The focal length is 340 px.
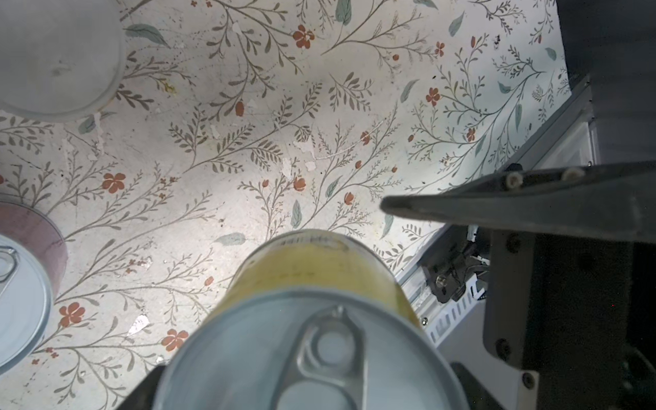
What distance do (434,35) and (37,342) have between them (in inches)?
15.54

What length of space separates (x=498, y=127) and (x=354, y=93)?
22.6cm

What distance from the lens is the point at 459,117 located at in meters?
0.402

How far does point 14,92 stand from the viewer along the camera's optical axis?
0.446 feet

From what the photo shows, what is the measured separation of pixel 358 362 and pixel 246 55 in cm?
23.8

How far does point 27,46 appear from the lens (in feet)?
0.444

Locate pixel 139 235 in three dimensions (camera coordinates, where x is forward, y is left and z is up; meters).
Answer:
(0.241, 0.136, -0.020)

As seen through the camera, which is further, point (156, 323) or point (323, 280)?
point (156, 323)

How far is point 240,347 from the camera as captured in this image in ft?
0.253

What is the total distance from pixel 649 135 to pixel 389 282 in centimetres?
64.9

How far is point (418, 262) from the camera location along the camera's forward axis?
0.409 meters

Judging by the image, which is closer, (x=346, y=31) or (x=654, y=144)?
(x=346, y=31)

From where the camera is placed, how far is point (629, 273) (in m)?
0.117

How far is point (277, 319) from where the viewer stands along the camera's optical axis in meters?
0.077

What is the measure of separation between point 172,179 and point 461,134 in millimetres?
319

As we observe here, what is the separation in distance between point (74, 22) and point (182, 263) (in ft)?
0.550

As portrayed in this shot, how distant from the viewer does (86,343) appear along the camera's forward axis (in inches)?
9.25

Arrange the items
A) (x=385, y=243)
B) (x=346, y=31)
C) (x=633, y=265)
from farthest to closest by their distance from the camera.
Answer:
(x=385, y=243)
(x=346, y=31)
(x=633, y=265)

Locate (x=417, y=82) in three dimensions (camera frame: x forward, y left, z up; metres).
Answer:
(0.359, -0.092, 0.120)

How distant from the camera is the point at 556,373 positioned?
0.439ft

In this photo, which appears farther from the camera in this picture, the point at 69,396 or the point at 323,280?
the point at 69,396

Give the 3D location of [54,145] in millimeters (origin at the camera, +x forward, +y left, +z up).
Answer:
(204, 172, 35)

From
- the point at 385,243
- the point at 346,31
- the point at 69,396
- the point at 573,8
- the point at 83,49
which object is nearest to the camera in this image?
the point at 83,49
